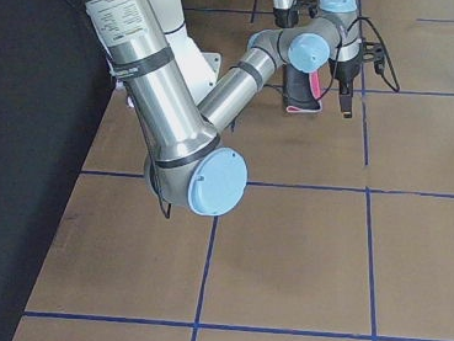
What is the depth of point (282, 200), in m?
1.22
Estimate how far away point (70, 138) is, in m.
1.39
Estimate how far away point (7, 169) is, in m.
1.07
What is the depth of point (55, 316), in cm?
103.3
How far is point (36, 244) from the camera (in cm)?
124.5
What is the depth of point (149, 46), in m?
0.65
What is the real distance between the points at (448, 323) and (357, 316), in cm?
20.7
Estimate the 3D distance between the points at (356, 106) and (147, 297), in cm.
83.9
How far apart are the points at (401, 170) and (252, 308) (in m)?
0.57
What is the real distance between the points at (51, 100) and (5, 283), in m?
0.50
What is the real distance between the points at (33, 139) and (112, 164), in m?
0.20
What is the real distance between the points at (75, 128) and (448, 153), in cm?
113.7
